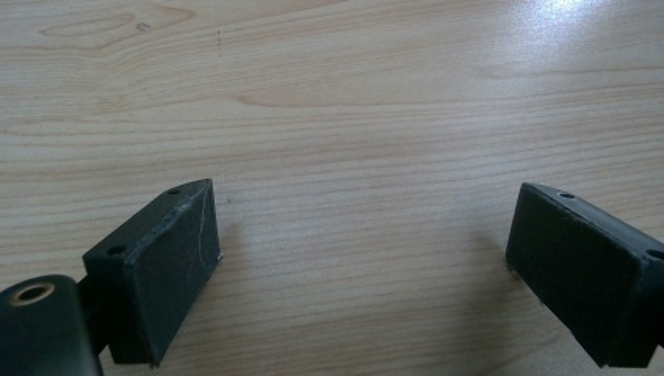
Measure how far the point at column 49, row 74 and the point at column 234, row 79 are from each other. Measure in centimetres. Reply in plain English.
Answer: In the real scene, the point at column 49, row 74 and the point at column 234, row 79 are separated by 7.2 cm, point to point.
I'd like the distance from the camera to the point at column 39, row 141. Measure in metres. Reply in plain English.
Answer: The range from the camera to the point at column 39, row 141 is 0.116 m.
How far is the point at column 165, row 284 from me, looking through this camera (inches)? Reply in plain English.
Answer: The camera sees the point at column 165, row 284 at a depth of 2.5 in.
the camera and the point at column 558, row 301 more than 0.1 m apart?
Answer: No
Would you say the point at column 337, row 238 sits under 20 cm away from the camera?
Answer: Yes
